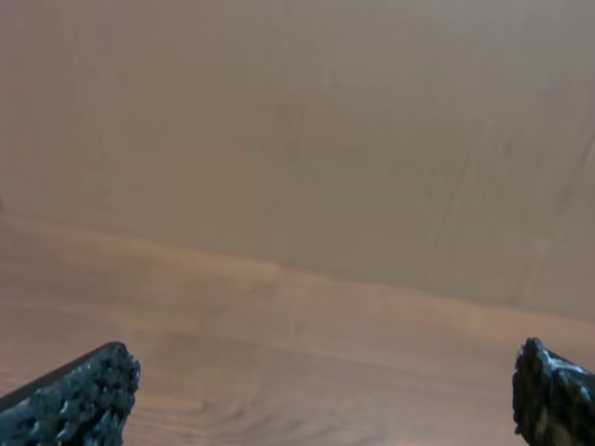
* **the spot at pixel (15, 93) depth (from camera):** 581 millimetres
* **the spot at pixel (392, 332)–the spot at pixel (15, 93) distance:** 607 millimetres
* **depth order the spot at pixel (124, 120) vs the spot at pixel (293, 43) - farther:** the spot at pixel (124, 120)
* **spatial distance the spot at pixel (570, 340) to the spot at pixel (293, 43):** 558 millimetres
